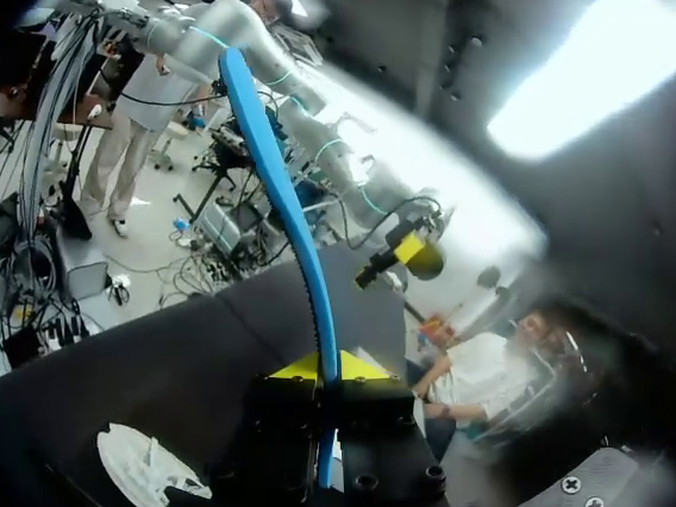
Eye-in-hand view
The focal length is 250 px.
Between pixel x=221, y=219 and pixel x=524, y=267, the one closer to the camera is pixel x=221, y=219.
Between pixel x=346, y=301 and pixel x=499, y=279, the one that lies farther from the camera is pixel x=499, y=279.
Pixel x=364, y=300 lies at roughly 1.30 metres from the camera.
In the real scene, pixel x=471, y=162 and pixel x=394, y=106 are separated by 1.80 metres, point to point.
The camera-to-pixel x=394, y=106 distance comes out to 4.16 metres.
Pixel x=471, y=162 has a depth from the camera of 4.00 metres.
